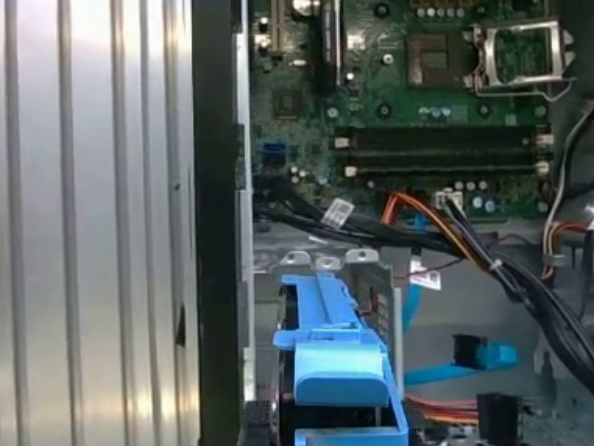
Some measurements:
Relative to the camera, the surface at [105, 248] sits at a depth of 0.46 metres.
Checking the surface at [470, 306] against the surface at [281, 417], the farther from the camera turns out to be the surface at [470, 306].
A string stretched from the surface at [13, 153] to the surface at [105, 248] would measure 0.10 metres.
